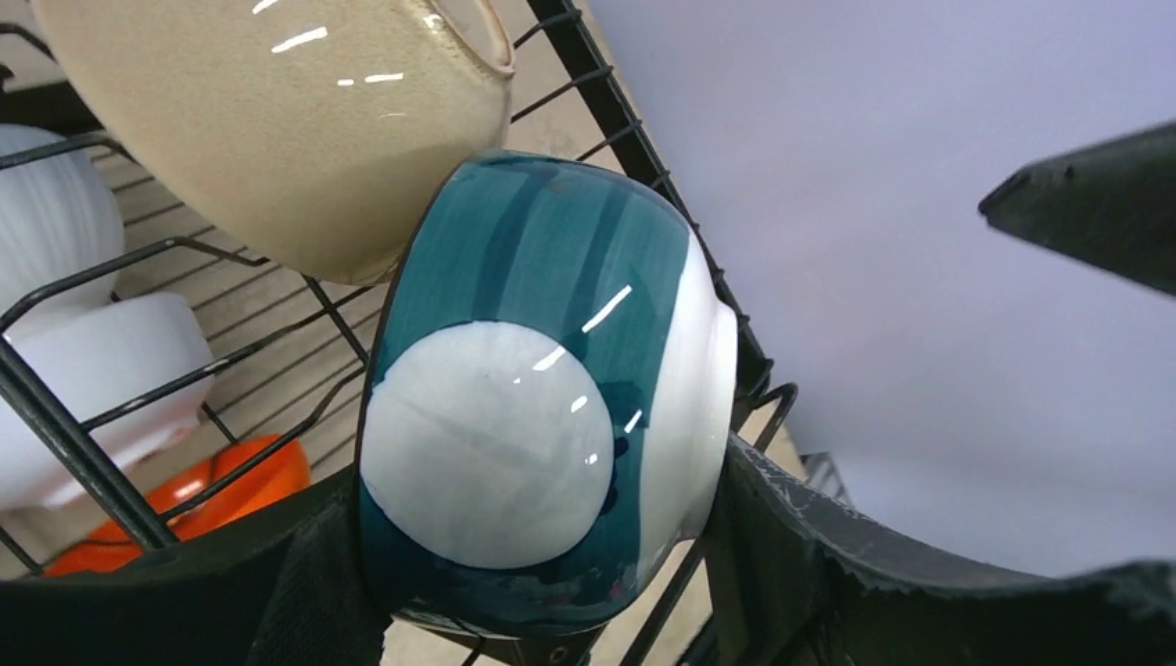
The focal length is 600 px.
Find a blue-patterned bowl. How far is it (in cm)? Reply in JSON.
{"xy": [545, 416], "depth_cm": 9.2}
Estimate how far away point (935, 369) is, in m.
0.591
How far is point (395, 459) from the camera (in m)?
0.093
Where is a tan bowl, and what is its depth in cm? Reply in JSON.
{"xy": [304, 110], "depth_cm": 12.4}
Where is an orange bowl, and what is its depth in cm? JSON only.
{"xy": [275, 479], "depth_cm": 26.5}
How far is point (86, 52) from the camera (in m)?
0.112
